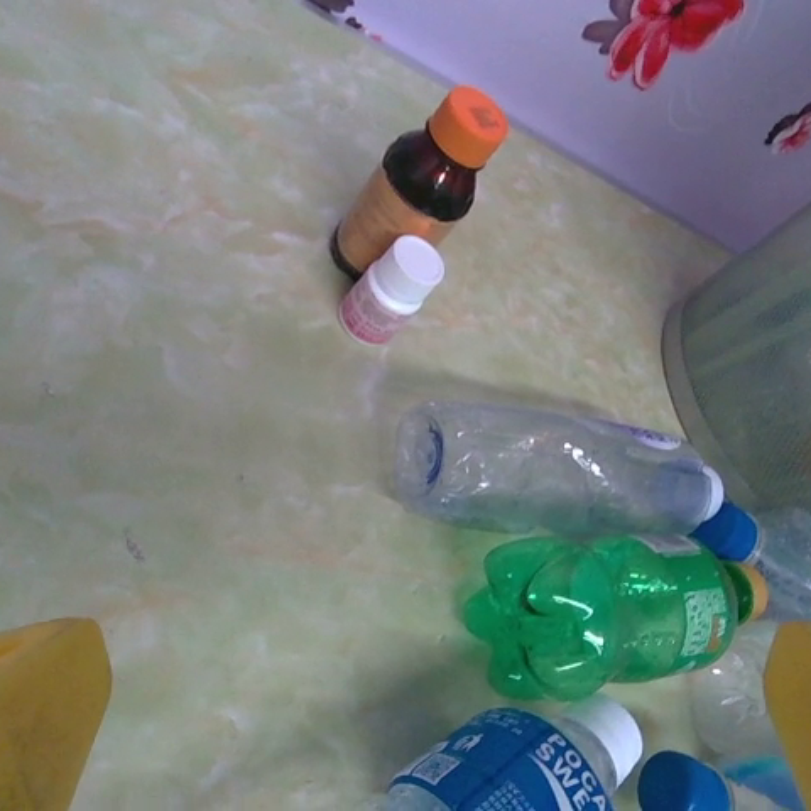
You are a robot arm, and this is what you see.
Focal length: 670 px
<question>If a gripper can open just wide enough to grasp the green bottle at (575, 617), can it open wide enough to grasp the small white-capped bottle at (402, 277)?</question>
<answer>yes</answer>
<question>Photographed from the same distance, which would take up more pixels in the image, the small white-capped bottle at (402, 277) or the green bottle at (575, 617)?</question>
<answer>the green bottle</answer>
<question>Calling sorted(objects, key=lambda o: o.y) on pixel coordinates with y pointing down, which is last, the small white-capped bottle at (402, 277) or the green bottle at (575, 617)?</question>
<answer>the green bottle</answer>
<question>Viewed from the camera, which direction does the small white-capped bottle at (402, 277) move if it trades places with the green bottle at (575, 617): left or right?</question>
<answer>right</answer>
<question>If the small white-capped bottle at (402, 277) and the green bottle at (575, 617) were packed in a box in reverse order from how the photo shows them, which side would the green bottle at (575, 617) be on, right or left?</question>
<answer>left</answer>
